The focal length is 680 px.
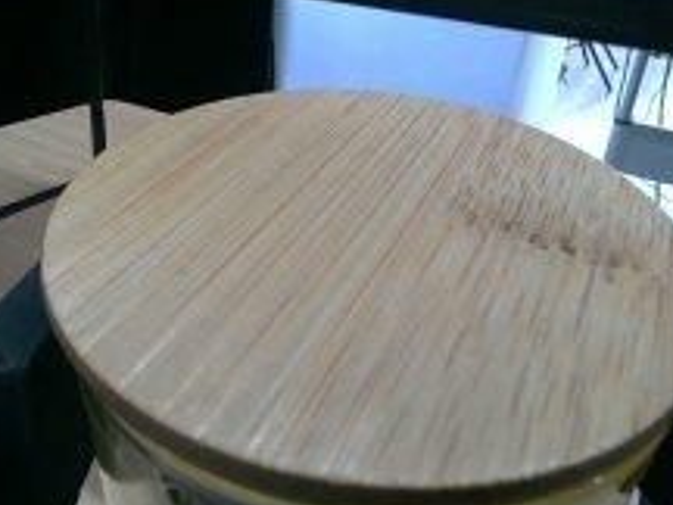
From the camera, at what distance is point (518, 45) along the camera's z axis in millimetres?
1802

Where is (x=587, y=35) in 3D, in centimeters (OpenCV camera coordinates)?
(7.0, -6.1, 19.4)

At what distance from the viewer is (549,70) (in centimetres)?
223.6

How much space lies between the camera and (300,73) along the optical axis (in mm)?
2041

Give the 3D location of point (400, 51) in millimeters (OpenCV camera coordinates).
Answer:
(175, -564, 1909)

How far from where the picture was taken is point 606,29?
0.628ft

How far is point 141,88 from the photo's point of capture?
1706 millimetres

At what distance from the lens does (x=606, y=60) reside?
419.1 centimetres

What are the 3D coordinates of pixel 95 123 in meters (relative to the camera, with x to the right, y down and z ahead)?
(-0.205, -0.110, 0.557)

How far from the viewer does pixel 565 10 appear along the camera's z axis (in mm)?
194

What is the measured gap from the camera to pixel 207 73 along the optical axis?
1.76 m

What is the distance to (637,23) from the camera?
18.8 cm
